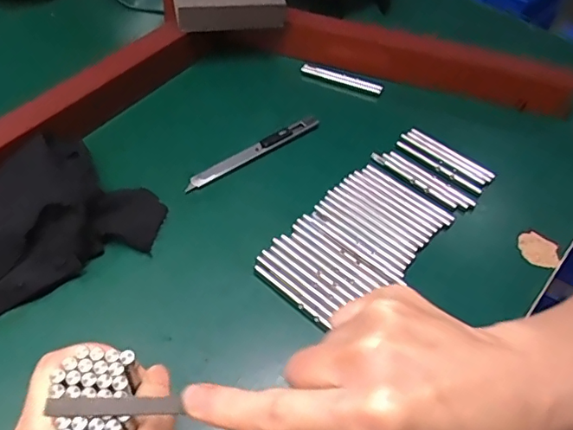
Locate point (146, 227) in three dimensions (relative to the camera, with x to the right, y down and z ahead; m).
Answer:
(-0.097, 0.008, 0.360)

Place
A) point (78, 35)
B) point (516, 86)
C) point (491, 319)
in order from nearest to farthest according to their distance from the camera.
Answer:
point (516, 86)
point (491, 319)
point (78, 35)

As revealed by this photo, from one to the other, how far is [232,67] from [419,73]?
179 mm

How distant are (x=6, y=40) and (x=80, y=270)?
1.374 feet

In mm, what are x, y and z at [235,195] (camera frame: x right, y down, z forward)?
(-38, -14, 385)

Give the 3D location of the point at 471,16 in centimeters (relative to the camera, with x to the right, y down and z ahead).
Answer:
(22.1, -23.9, 62.8)

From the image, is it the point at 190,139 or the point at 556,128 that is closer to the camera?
the point at 190,139

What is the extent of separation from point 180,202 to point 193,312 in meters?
0.090

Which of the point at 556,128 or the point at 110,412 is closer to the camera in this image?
the point at 110,412

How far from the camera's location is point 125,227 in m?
0.354

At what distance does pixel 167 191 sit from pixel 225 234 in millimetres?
60

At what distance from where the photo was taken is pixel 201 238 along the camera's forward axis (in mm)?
362

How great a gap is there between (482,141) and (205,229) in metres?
0.288

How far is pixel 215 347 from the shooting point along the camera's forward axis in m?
0.314

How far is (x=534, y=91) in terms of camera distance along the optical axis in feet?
1.567

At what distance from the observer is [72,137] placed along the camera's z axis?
15.15 inches

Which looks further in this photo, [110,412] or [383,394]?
[110,412]

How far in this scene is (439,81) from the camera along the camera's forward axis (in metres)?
0.497

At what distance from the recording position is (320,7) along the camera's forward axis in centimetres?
55.8

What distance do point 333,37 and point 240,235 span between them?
0.760ft

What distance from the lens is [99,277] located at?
336 mm

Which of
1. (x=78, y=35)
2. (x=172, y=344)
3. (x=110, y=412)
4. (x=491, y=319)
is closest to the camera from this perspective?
(x=110, y=412)

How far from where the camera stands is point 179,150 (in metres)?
0.418
